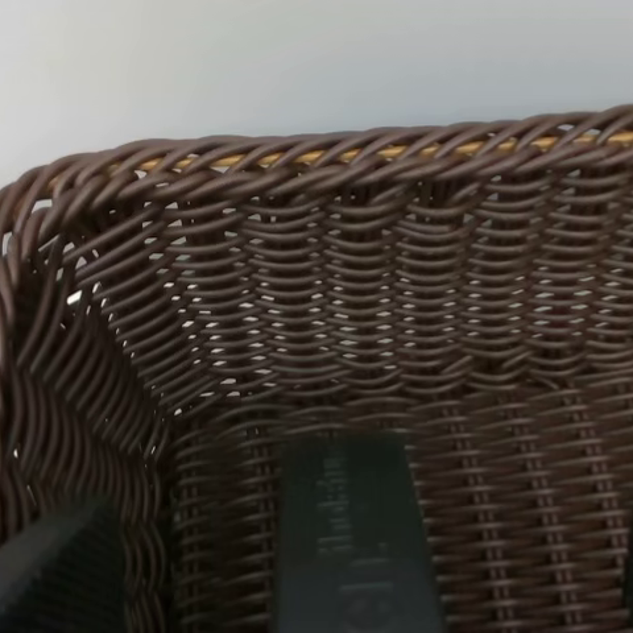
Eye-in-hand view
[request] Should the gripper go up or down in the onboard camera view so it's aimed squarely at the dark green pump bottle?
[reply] Down
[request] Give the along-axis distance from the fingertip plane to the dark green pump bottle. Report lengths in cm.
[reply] 4 centimeters
